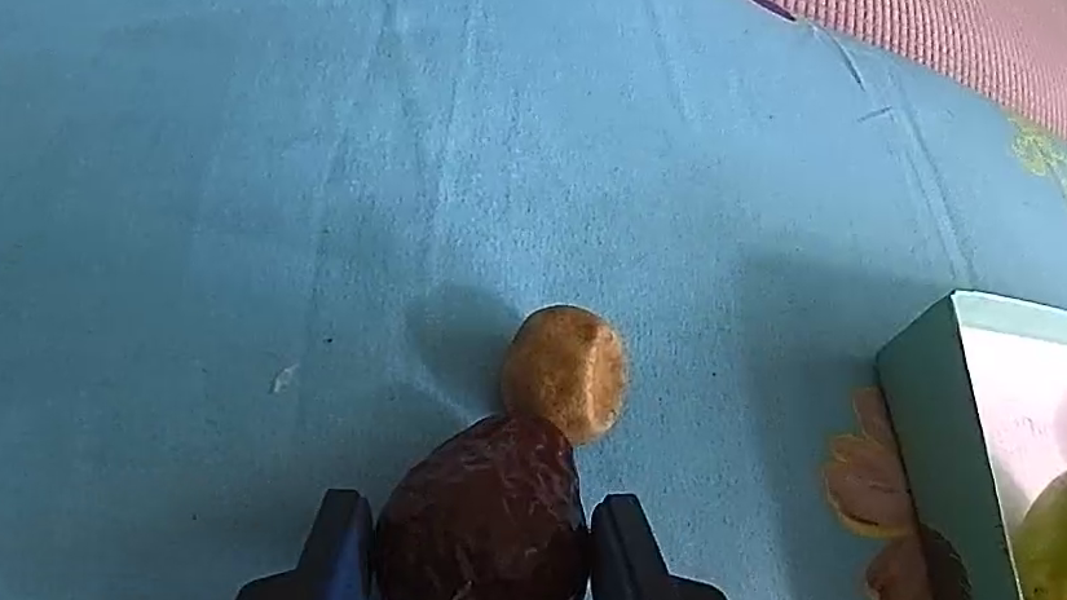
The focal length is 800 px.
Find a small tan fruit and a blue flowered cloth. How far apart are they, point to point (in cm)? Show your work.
Small tan fruit: at (567, 385), depth ≈ 14.0 cm
Blue flowered cloth: at (8, 234), depth ≈ 13.5 cm
Difference in the image plane ≈ 11.1 cm
Depth difference = 14.0 − 13.5 = 0.5 cm
Distance = √(difference in the image plane² + depth difference²) = √(11.1² + 0.5²) = 11.1 cm
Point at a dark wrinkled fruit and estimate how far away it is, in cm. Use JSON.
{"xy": [480, 557], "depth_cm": 10.8}
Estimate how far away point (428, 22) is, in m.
0.205
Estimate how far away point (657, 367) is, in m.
0.169
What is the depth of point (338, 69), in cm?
18.5
